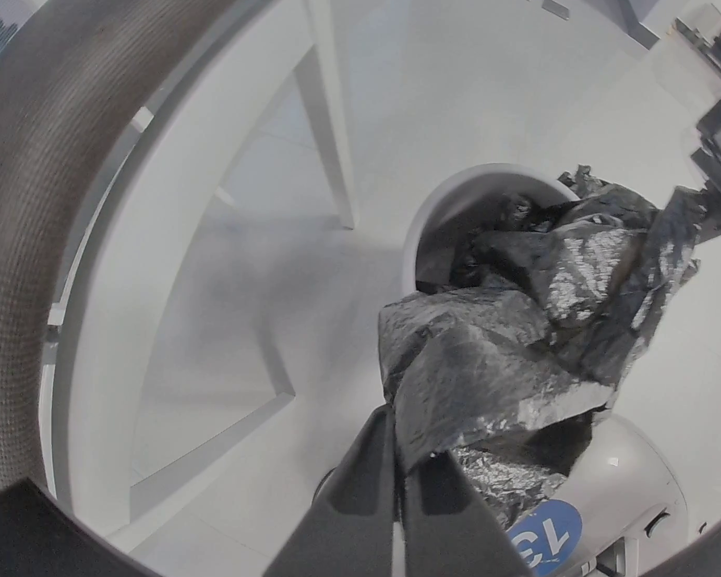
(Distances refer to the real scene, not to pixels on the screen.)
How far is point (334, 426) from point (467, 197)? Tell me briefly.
Somewhere around 41 cm.

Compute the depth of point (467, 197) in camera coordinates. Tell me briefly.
It's 25 cm away.

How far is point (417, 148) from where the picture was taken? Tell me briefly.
I'd estimate 50 cm.

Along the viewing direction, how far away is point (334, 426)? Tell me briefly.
It's roughly 44 cm from the lens.

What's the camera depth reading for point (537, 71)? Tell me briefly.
The camera is 51 cm from point (537, 71).

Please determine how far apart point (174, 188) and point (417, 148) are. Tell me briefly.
Around 51 cm.

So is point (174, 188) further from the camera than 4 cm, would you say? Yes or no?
yes

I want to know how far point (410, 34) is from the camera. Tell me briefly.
Close to 55 cm.

